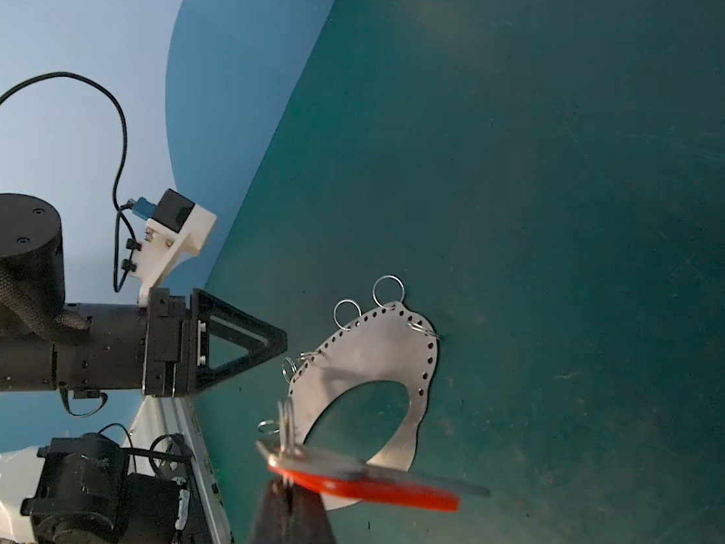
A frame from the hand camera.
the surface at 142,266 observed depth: 31 centimetres.
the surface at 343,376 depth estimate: 35 centimetres.
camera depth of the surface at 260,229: 58 centimetres.
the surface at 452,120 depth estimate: 36 centimetres.
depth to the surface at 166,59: 61 centimetres.
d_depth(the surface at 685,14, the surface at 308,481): 17 centimetres.
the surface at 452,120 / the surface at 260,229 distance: 31 centimetres.
